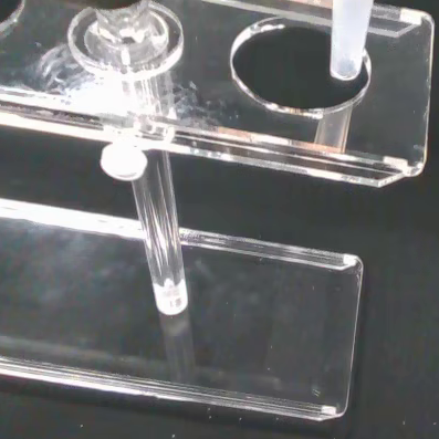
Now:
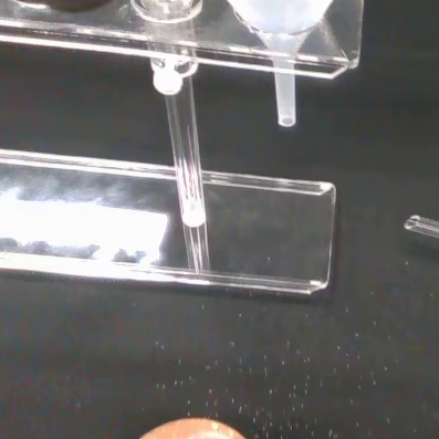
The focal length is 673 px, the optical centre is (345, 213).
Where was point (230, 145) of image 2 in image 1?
[229, 193]
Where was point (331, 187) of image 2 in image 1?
[357, 261]
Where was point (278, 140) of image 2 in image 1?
[291, 190]
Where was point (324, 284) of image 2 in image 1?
[341, 412]
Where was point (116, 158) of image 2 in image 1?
[79, 207]
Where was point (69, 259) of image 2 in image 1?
[0, 356]
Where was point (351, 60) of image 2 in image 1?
[412, 164]
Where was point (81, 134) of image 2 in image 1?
[36, 170]
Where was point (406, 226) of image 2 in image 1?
out of view
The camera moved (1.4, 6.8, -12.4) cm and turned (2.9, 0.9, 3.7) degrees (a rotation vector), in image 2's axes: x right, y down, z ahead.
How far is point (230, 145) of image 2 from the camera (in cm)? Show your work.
In image 1: (229, 193)
Lens distortion: small
With the camera's turn undone = (229, 193) rotated by (-2.9, -0.9, -3.7) degrees = (218, 235)
Disparity in y = 235 − 145 = 90 px
Pixels from centre = 235 − 213 = 22 px
Depth = (focal length × move down − pixels from centre × move ahead) / disparity = (673 × 6.8 − 22 × (-12.4)) / 90 = (4576.4 − (-272.8)) / 90 = 4849.2 / 90 = 53.9 cm
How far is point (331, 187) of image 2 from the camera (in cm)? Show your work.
In image 1: (357, 261)
Lens distortion: small
With the camera's turn undone = (357, 261) rotated by (-2.9, -0.9, -3.7) degrees = (351, 295)
Disparity in y = 295 − 187 = 108 px
Pixels from centre = 295 − 213 = 82 px
Depth = (focal length × move down − pixels from centre × move ahead) / disparity = (673 × 6.8 − 82 × (-12.4)) / 108 = (4576.4 − (-1016.8)) / 108 = 5593.2 / 108 = 51.8 cm
